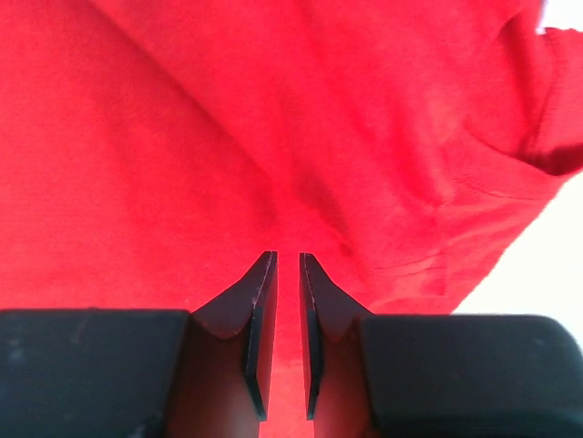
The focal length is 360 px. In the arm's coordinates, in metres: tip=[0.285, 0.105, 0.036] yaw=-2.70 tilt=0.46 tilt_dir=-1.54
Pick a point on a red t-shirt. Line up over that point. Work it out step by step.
Red t-shirt: at (387, 139)
Going straight down, the gripper lands at: (276, 234)
Gap right in the picture ≈ 0.046 m
Gap up in the picture ≈ 0.046 m
Picture right, in the arm's axes = (cos(yaw), sin(yaw)) = (cos(-2.70), sin(-2.70)) = (-0.904, -0.427)
Picture up, in the arm's axes = (-sin(yaw), cos(yaw)) = (0.427, -0.904)
Move = gap right · picture right + gap up · picture up = 0.046 · (-0.904, -0.427) + 0.046 · (0.427, -0.904) = (-0.022, -0.061) m
New position = tip + move = (0.285, 0.105) + (-0.022, -0.061) = (0.263, 0.044) m
Distance to move = √((-0.022)² + (-0.061)²) = 0.065 m
Lined up already (within 0.02 m)? 0.065 ≥ 0.02, so no
